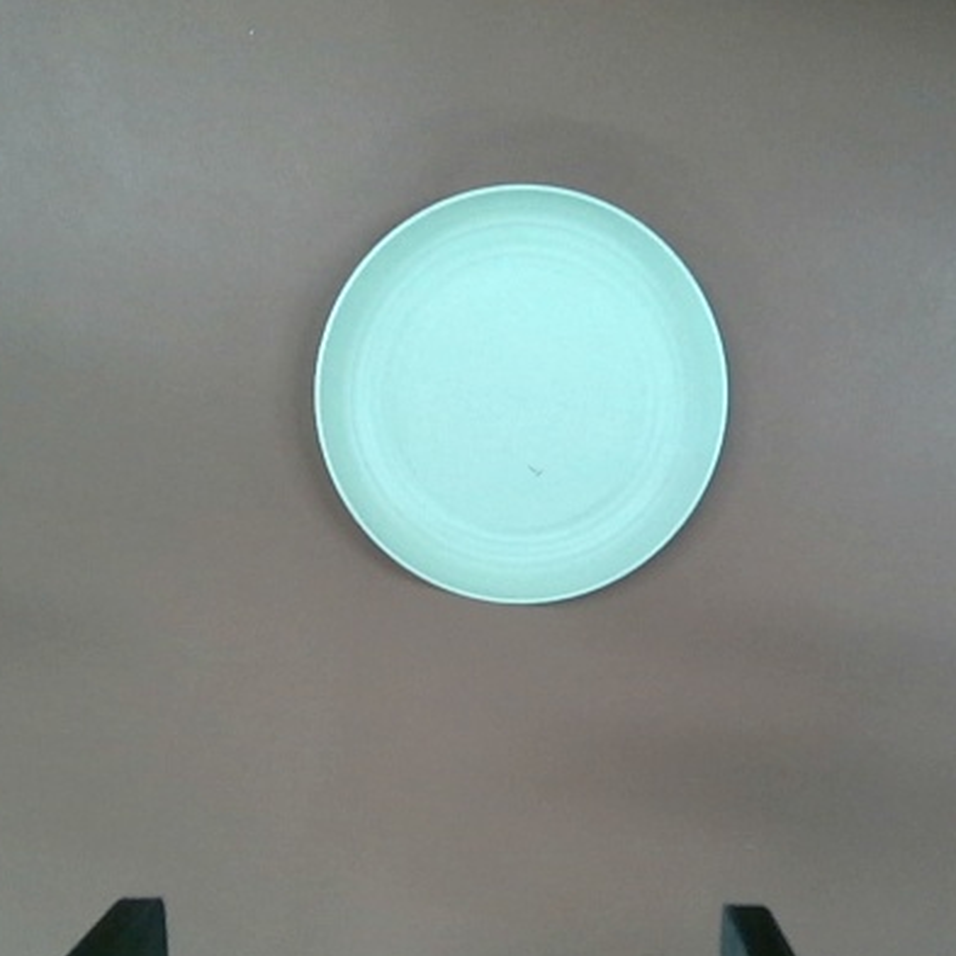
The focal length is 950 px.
The estimated width of the plate at (521, 390) is 224 mm.
